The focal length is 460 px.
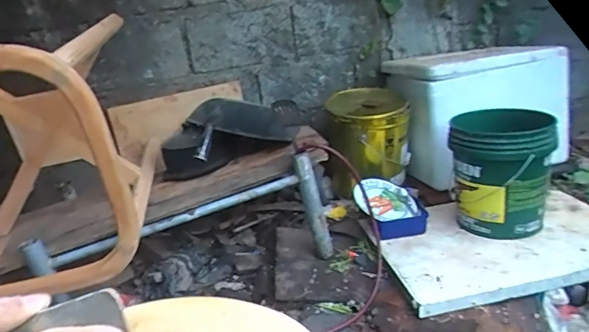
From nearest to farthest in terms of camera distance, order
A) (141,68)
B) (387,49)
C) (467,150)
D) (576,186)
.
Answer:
(467,150) → (576,186) → (141,68) → (387,49)

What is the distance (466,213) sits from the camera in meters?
1.370

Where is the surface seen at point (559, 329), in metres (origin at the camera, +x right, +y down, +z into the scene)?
(0.636, 0.390, 1.112)

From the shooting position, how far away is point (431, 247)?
4.354ft

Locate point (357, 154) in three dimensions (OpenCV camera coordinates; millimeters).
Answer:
(220, -40, 1634)

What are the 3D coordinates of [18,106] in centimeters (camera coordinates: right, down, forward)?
(-75.7, -16.3, 127.2)

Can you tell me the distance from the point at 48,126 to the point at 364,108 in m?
0.971

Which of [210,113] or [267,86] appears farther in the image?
[267,86]

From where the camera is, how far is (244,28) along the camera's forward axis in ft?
5.580

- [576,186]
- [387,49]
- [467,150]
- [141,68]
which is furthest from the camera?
[387,49]

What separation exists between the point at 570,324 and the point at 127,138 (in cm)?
143.8

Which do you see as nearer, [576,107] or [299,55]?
[299,55]

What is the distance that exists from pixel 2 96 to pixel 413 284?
47.13 inches

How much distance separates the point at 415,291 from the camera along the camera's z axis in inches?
45.62

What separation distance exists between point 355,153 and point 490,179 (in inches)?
19.74

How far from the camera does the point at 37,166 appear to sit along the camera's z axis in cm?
133.4

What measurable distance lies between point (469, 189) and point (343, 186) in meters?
0.496

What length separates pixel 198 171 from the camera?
1.443 m

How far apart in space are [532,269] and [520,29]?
1.109m

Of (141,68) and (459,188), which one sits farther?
(141,68)

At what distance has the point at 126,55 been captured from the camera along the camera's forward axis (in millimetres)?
1630

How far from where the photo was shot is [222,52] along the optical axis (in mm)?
1720

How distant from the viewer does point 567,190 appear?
1521 mm
